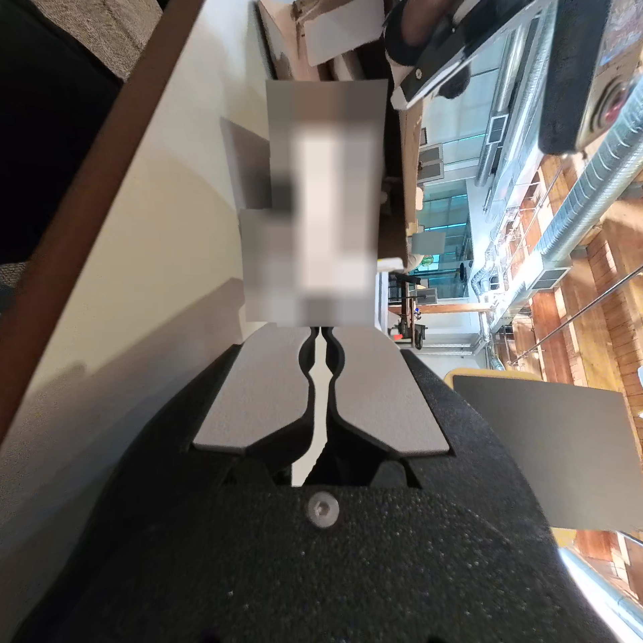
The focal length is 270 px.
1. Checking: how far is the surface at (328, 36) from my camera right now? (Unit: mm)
208 mm
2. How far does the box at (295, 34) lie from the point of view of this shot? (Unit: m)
0.211 m
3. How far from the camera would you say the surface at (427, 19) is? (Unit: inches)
6.8 in
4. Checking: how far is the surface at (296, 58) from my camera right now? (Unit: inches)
8.3 in
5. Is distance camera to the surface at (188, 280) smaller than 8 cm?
nope
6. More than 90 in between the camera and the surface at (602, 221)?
yep
